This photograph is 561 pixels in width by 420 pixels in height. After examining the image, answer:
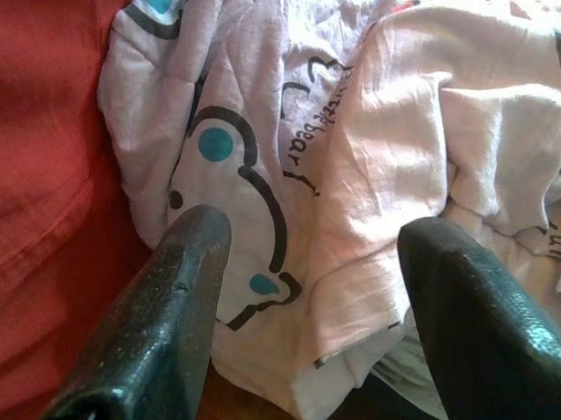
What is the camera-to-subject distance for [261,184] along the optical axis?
0.29 meters

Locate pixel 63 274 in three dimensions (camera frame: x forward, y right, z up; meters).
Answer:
(0.305, -0.180, -0.054)

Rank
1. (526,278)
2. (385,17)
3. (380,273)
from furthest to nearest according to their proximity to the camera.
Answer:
(526,278) → (385,17) → (380,273)

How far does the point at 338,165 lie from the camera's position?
219mm

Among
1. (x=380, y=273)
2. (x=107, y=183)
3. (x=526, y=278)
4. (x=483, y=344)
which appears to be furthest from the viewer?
(x=107, y=183)

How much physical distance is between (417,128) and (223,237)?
0.17 m

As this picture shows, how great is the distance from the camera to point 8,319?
0.895 ft

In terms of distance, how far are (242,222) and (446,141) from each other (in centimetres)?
16.3

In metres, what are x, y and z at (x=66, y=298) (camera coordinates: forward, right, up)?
(0.319, -0.186, -0.077)

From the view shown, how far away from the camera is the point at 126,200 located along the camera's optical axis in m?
0.35

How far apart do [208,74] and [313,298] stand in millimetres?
183

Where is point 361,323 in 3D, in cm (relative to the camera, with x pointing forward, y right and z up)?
(20.2, 4.5, -6.3)

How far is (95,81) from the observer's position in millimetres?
264

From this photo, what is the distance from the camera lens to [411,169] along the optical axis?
21.9cm

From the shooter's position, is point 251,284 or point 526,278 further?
point 251,284

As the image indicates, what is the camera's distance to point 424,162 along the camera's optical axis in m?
0.22

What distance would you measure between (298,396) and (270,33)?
26.4 cm

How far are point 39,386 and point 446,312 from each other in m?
0.38

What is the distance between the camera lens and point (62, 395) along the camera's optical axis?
0.05 meters

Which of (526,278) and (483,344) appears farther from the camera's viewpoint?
(526,278)

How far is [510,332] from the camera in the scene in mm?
57

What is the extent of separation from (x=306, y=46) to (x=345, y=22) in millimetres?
56

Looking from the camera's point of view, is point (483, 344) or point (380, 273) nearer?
point (483, 344)
